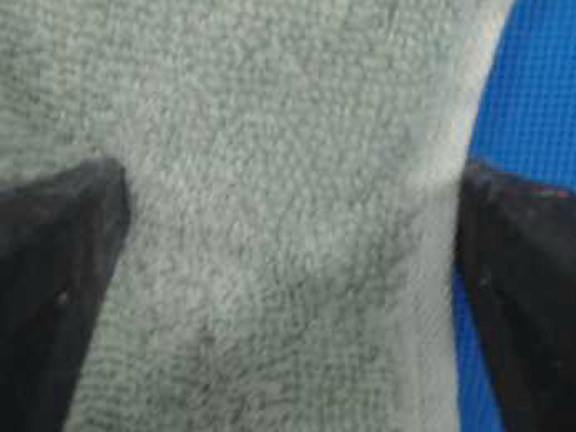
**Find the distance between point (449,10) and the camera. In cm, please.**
14.9 centimeters.

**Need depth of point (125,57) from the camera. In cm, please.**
15.4 centimeters.

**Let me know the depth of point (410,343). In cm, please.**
15.7 centimeters.

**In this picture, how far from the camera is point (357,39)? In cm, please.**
15.0 centimeters.

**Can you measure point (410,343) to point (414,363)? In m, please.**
0.003 meters.

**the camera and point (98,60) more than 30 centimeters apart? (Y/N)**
N.

